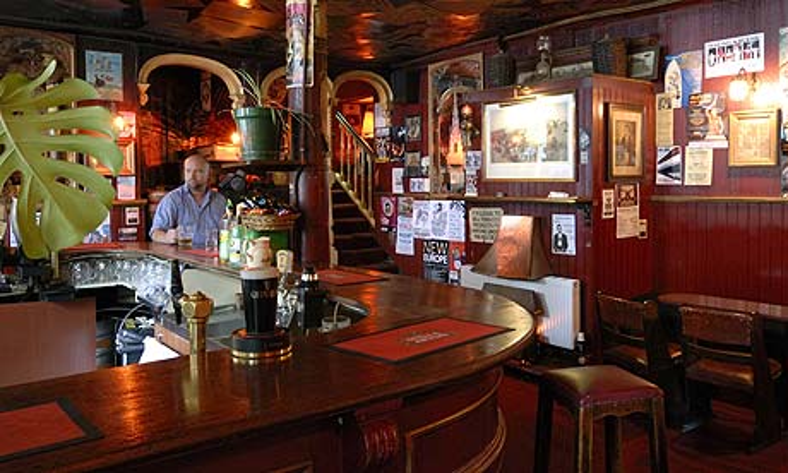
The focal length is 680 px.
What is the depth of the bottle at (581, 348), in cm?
547.3
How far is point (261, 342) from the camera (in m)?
1.87
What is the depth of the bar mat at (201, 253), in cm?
439.5
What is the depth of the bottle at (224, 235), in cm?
391.8
